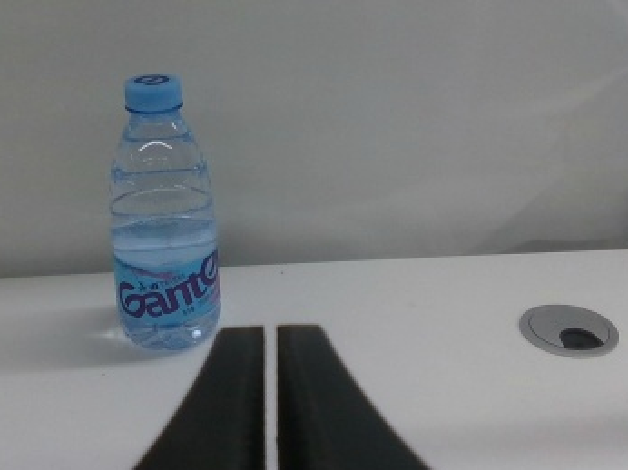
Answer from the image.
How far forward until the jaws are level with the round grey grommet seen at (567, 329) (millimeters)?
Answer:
348
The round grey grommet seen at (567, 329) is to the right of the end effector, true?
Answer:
yes
